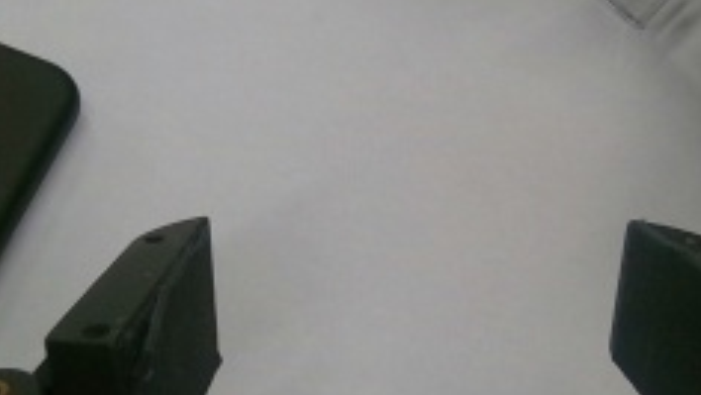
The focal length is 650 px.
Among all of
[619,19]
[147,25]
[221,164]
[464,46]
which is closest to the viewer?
[221,164]

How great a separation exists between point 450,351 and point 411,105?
0.10 m

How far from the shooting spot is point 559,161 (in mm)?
268

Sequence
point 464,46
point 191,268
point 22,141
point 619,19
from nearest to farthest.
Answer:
1. point 191,268
2. point 22,141
3. point 464,46
4. point 619,19

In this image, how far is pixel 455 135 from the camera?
0.25 m

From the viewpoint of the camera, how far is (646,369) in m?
0.09

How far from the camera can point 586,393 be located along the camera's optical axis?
0.21m

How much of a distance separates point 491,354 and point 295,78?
0.12 m

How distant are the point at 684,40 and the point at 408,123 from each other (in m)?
0.21

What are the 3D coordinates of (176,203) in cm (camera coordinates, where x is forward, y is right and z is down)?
(19.1, -5.2, 0.2)

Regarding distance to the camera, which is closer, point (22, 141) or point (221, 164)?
point (22, 141)

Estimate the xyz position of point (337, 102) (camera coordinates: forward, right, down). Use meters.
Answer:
(0.239, -0.005, -0.034)

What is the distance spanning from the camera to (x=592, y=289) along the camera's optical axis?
0.24m

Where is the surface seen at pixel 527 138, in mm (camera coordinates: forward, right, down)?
(269, 73, -24)

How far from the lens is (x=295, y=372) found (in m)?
0.18

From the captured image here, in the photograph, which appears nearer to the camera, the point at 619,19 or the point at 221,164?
the point at 221,164

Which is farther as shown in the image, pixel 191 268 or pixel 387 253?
pixel 387 253

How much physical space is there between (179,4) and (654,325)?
200 millimetres

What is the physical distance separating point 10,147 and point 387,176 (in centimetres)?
11.8

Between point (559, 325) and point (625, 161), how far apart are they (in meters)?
0.10

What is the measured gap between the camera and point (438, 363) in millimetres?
194

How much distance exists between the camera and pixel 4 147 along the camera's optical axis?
170mm

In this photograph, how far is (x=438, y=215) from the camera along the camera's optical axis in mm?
227
